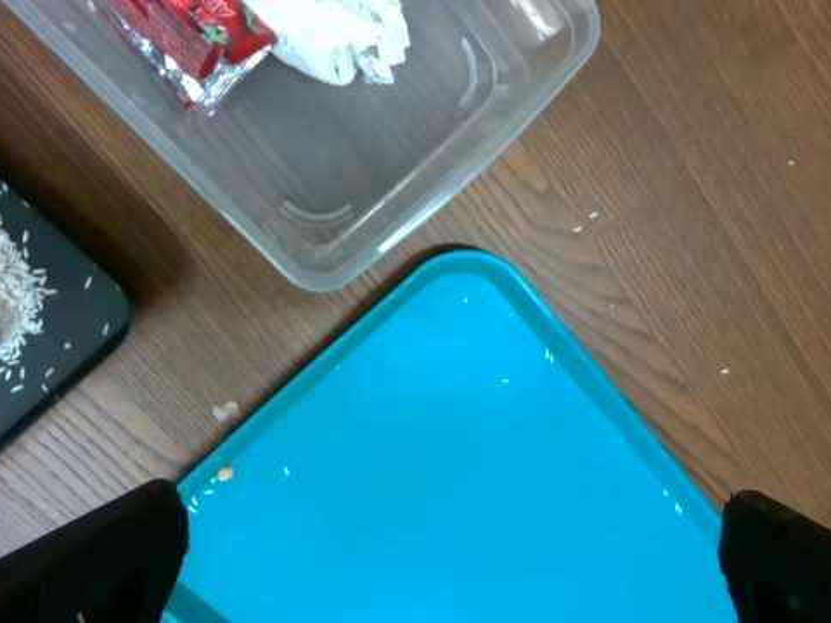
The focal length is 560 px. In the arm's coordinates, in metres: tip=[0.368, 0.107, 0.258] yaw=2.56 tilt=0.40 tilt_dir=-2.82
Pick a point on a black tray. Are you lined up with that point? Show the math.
Black tray: pixel (85, 312)
Spot straight below the gripper: (347, 310)
Offset right in the picture: about -0.140 m
Offset up in the picture: about 0.005 m
Picture right, in the arm's axes = (cos(yaw), sin(yaw)) = (cos(2.56), sin(2.56)) = (-0.836, 0.549)
Picture up, in the arm's axes = (-sin(yaw), cos(yaw)) = (-0.549, -0.836)
Move = offset right * picture right + offset up * picture up = -0.140 * (-0.836, 0.549) + 0.005 * (-0.549, -0.836) = (0.114, -0.081) m
Goal = tip + move = (0.368, 0.107) + (0.114, -0.081) = (0.482, 0.026) m
Length of the move = sqrt(0.114^2 + (-0.081)^2) = 0.140 m
Lined up (within 0.02 m)? 0.140 >= 0.02, so no
